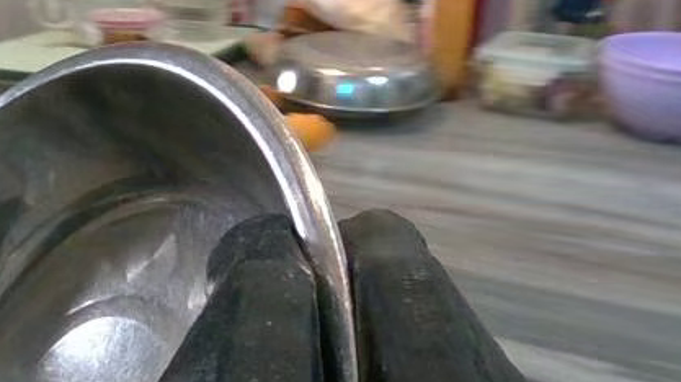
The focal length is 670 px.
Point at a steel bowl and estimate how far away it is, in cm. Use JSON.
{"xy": [340, 74], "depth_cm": 58.5}
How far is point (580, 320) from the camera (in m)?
0.32
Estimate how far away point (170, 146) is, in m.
0.15
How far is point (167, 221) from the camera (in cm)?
16.1
